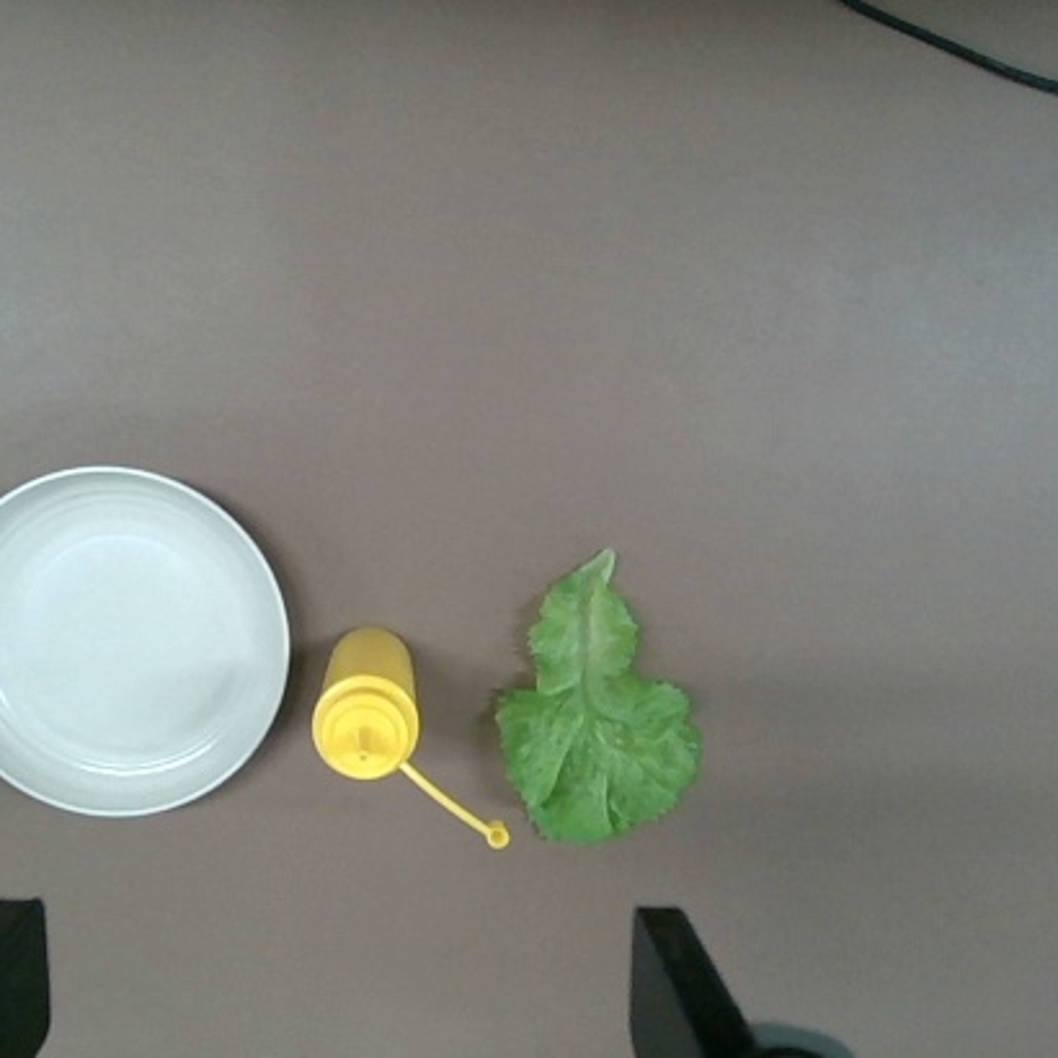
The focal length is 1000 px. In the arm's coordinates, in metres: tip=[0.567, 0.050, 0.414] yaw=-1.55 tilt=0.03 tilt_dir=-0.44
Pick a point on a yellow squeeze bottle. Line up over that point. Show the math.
Yellow squeeze bottle: at (365, 728)
Spot straight below the gripper: (379, 603)
Offset right in the image ≈ -0.005 m
Offset up in the image ≈ -0.036 m
Image right, in the arm's axes = (cos(yaw), sin(yaw)) = (cos(-1.55), sin(-1.55)) = (0.021, -1.000)
Image up, in the arm's axes = (-sin(yaw), cos(yaw)) = (1.000, 0.021)
Move = offset right · image right + offset up · image up = -0.005 · (0.021, -1.000) + (-0.036) · (1.000, 0.021) = (-0.036, 0.004) m
Goal = tip + move = (0.567, 0.050) + (-0.036, 0.004) = (0.531, 0.054) m
Length of the move = √((-0.036)² + 0.004²) = 0.036 m
Lined up already (within 0.02 m)? 0.036 ≥ 0.02, so no
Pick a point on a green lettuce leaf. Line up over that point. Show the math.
Green lettuce leaf: at (599, 744)
Spot straight below the gripper: (379, 603)
Offset right in the image ≈ 0.127 m
Offset up in the image ≈ -0.084 m
Image right, in the arm's axes = (cos(yaw), sin(yaw)) = (cos(-1.55), sin(-1.55)) = (0.021, -1.000)
Image up, in the arm's axes = (-sin(yaw), cos(yaw)) = (1.000, 0.021)
Move = offset right · image right + offset up · image up = 0.127 · (0.021, -1.000) + (-0.084) · (1.000, 0.021) = (-0.081, -0.129) m
Goal = tip + move = (0.567, 0.050) + (-0.081, -0.129) = (0.486, -0.079) m
Length of the move = √((-0.081)² + (-0.129)²) = 0.152 m
Lined up already (within 0.02 m)? 0.152 ≥ 0.02, so no
